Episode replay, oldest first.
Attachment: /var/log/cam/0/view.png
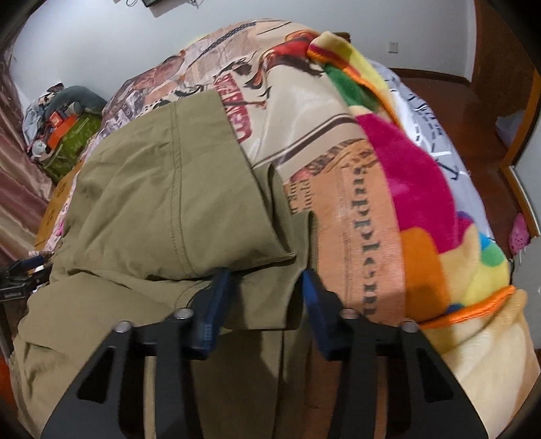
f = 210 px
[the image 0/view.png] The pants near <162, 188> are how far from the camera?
157 millimeters.
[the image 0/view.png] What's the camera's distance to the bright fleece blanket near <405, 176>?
123 millimeters.
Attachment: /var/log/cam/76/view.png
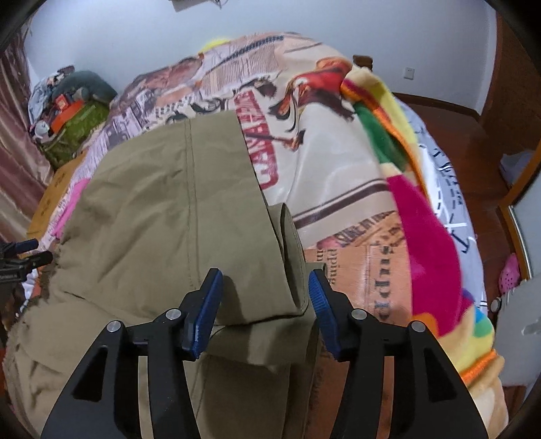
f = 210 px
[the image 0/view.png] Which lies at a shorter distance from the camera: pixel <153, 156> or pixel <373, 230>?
Pixel <373, 230>.
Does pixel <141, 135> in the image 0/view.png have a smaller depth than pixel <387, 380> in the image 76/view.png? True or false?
False.
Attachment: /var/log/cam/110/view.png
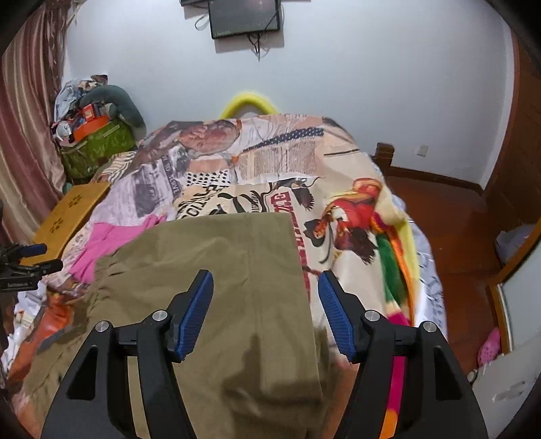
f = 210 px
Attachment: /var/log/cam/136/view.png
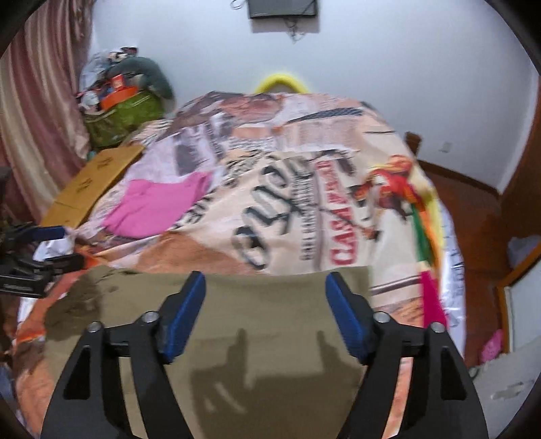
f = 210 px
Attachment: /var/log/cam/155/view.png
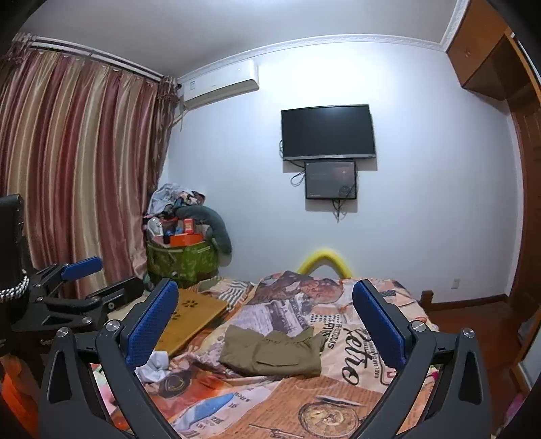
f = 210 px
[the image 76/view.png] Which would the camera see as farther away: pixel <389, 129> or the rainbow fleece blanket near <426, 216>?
Pixel <389, 129>.
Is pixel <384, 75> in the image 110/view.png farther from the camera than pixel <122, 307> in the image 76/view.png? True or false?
True.
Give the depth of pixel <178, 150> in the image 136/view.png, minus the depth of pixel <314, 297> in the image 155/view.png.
-306 millimeters.
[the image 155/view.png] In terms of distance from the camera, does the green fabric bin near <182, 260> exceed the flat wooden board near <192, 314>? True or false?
True.
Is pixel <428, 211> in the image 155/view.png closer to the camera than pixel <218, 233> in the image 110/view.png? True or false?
False.
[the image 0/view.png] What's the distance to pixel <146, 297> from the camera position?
127 millimeters.
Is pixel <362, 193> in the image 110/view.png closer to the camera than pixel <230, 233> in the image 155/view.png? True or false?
True.
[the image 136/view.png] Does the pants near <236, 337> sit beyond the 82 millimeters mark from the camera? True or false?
True.
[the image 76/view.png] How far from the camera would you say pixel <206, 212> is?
166 millimeters.
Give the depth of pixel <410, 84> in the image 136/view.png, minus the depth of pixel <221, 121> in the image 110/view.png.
245 millimeters.
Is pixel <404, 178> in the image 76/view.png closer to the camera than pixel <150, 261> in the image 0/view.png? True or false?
False.
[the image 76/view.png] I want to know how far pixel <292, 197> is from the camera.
180 millimeters.
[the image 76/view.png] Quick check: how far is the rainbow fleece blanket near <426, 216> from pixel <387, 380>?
134 millimeters.
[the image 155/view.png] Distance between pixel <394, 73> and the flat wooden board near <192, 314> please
2286 millimeters.
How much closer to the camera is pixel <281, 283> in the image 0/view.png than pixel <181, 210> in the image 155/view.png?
1733 millimeters.
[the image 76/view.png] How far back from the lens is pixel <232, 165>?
193 millimeters.
